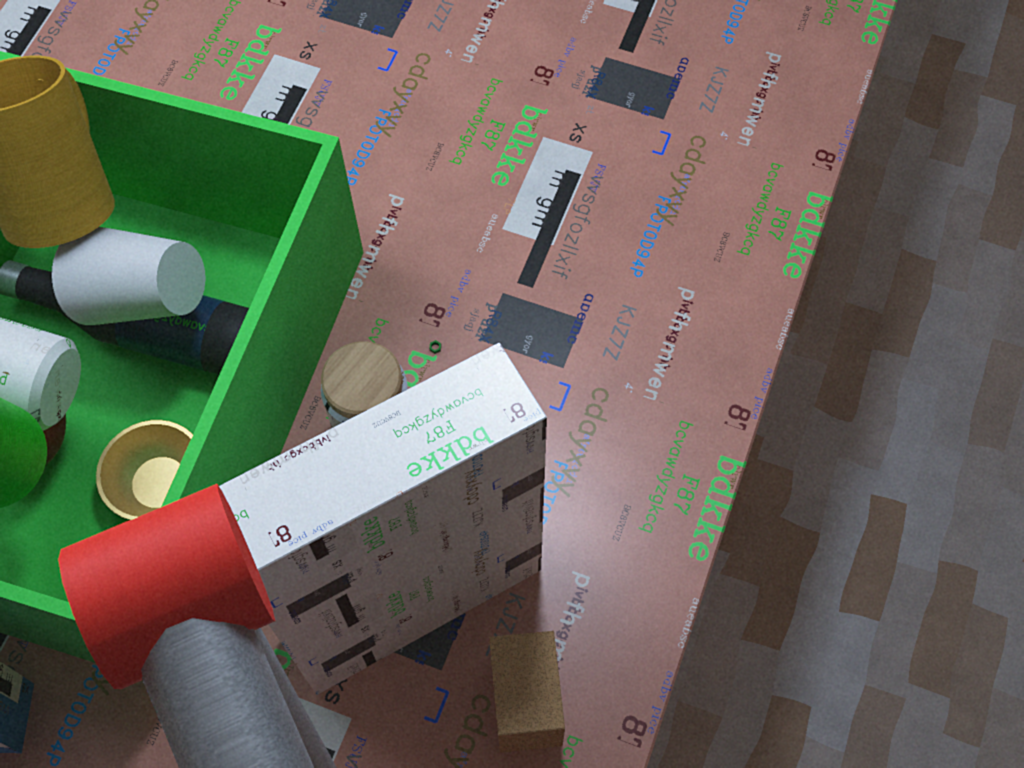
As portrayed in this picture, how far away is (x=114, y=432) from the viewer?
1.075m

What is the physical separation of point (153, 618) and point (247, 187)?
2.087 ft

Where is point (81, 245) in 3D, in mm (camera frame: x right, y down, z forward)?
(-325, -105, 991)

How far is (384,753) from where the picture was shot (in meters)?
0.967

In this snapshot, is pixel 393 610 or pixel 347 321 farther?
pixel 347 321

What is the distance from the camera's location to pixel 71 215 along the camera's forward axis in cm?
97.0

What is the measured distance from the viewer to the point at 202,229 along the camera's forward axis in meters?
1.157

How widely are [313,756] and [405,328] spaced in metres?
0.521

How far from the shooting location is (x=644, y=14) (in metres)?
1.259

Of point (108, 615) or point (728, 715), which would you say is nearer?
point (108, 615)

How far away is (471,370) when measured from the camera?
76.8 centimetres

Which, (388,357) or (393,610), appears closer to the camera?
(393,610)

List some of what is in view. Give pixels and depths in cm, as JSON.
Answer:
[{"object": "mug", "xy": [47, 156], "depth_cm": 93.8}]

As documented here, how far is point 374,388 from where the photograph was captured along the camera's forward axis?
0.974 m

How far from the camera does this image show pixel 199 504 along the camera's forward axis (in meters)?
0.529

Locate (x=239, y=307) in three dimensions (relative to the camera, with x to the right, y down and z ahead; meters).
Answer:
(-0.221, -0.062, 1.065)

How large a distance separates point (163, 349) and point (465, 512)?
0.367 meters

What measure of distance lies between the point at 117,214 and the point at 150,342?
167 millimetres
